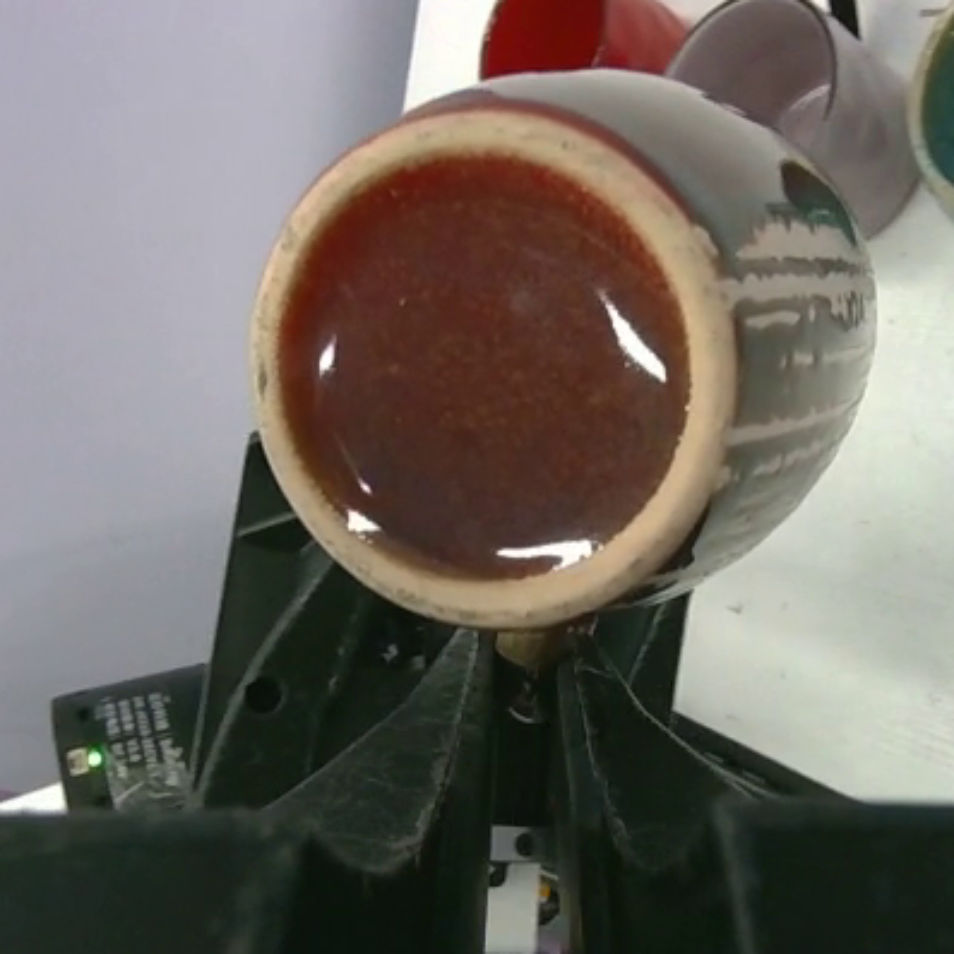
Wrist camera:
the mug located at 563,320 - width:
7.9 cm
